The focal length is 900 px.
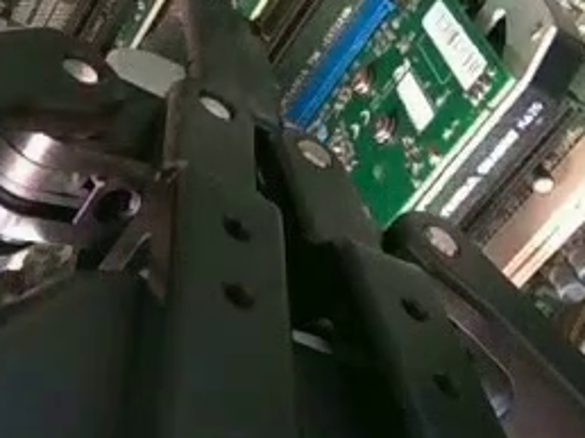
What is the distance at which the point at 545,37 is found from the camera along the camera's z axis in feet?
0.595

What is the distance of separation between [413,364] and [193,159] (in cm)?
3.6

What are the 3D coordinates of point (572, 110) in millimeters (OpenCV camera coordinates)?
(77, -31, 261)

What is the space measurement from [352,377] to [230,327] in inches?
0.80

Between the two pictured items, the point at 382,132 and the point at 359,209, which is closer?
the point at 359,209

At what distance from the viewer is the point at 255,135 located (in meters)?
0.134

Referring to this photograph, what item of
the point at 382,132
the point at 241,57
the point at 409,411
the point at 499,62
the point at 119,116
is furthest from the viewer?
the point at 382,132

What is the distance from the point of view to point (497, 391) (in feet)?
0.384

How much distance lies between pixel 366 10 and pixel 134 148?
135mm

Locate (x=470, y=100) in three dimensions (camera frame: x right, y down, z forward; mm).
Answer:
(36, -24, 190)

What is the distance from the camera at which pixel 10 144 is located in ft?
0.352

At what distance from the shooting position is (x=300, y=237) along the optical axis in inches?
4.57

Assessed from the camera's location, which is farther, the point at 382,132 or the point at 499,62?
the point at 382,132

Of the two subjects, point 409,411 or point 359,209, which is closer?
point 409,411

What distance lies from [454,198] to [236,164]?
93mm

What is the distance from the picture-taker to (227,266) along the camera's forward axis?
9.1 centimetres

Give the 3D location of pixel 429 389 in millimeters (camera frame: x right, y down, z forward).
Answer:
(13, 16, 91)

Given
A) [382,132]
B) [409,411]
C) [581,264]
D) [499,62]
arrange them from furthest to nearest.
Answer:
[581,264] → [382,132] → [499,62] → [409,411]

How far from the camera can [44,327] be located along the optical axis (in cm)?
8.1

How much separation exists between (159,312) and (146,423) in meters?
0.014

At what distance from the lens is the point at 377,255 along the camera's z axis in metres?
0.110

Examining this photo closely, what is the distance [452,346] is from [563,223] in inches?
7.50

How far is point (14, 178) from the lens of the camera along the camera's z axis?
0.109 m
